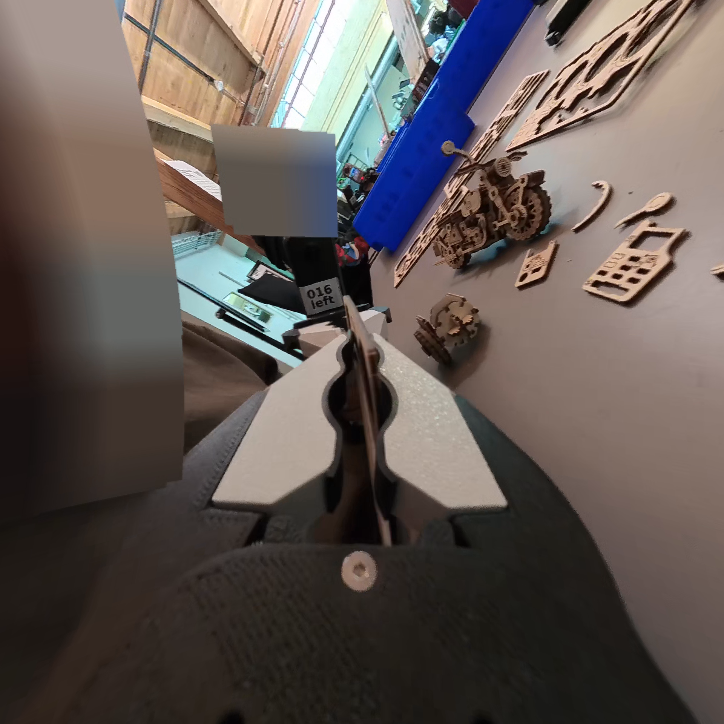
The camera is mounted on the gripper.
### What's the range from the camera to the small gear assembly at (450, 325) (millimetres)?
215 mm

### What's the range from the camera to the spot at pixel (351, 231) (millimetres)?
921 mm

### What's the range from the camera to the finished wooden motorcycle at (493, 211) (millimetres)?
235 mm

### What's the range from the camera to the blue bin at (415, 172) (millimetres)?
588 mm

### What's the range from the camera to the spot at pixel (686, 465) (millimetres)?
90 mm

